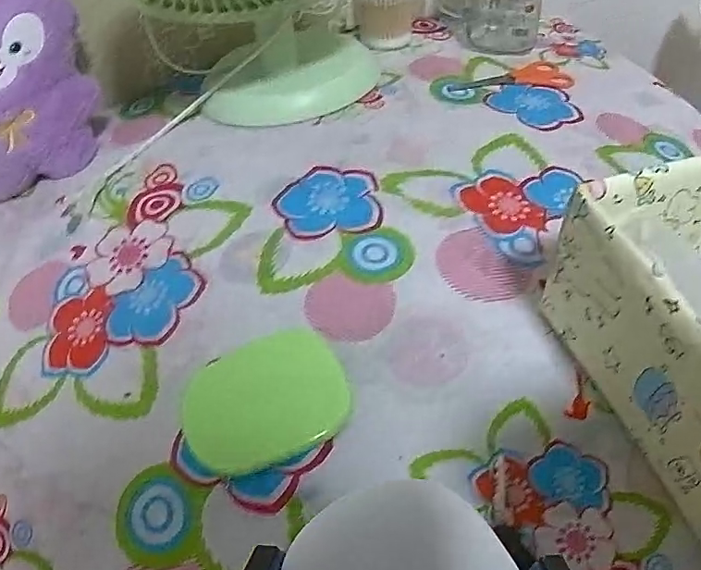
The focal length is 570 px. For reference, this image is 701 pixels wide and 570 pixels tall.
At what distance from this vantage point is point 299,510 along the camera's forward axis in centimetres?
25.9

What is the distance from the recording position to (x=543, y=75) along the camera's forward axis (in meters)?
0.523

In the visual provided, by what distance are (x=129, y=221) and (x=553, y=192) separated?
322 millimetres

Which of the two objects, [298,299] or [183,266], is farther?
[183,266]

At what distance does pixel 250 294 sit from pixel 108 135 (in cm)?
29.7

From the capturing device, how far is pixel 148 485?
0.904 feet

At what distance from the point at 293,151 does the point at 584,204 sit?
10.64 inches

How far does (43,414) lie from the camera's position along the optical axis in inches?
12.38

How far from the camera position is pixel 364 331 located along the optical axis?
0.327m

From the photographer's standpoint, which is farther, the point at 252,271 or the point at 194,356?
the point at 252,271

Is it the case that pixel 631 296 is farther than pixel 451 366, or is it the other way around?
pixel 451 366

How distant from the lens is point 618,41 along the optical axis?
77.5 centimetres

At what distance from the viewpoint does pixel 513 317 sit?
325 mm

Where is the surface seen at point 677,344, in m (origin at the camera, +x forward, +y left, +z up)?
(0.204, -0.132, -0.019)

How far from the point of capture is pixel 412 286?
1.140ft

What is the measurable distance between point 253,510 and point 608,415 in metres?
0.193

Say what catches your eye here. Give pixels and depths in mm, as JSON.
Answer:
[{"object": "green case", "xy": [265, 411], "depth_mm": 292}, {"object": "flowered tablecloth", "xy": [305, 286], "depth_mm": 355}]

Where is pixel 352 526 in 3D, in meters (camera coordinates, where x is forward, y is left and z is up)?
(0.102, 0.000, -0.046)
